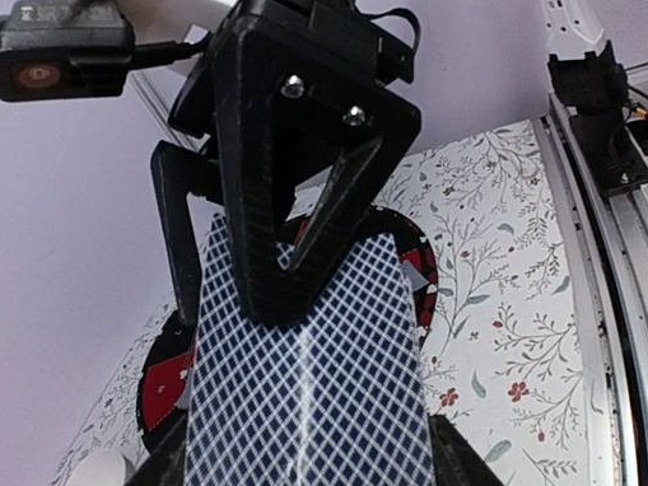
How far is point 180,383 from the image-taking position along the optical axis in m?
0.568

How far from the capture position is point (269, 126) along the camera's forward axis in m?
0.109

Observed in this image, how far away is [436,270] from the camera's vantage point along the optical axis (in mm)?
495

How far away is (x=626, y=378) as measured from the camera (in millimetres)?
293

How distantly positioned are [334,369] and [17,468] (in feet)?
2.244

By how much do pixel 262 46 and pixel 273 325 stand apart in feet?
0.238

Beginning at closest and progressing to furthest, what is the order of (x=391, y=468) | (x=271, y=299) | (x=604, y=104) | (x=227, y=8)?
(x=391, y=468)
(x=271, y=299)
(x=227, y=8)
(x=604, y=104)

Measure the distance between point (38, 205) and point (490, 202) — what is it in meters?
0.698

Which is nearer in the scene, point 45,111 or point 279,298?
point 279,298

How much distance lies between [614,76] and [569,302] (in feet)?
0.820

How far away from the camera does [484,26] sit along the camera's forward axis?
62.2 cm

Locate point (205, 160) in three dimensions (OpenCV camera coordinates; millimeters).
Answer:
(-49, -34, 174)

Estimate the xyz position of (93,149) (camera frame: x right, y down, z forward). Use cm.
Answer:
(-43.8, -17.3, 73.1)

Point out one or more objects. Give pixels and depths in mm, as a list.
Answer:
- deck [307,401]: 93 mm

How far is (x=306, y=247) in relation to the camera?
119 mm

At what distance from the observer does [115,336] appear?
70.6 cm

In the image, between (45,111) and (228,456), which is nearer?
(228,456)

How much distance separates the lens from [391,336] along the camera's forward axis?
10.4 cm
